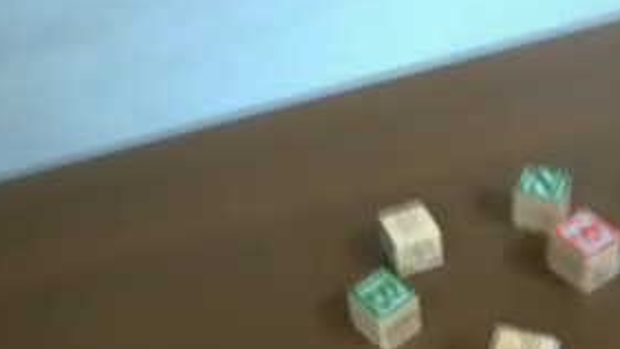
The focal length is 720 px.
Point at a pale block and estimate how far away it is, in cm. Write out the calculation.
Pixel: (411, 241)
Edges: (402, 206), (420, 270)
Size in the image = √((420 − 402)² + (270 − 206)²) = 66 px
Physical size ≈ 4.3 cm
Distance = focal length × physical size / size in the image = 720 × 4.3 / 66 = 46.9 cm
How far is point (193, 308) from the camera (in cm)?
49.1
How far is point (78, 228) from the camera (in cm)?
58.3
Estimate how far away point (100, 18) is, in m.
0.58
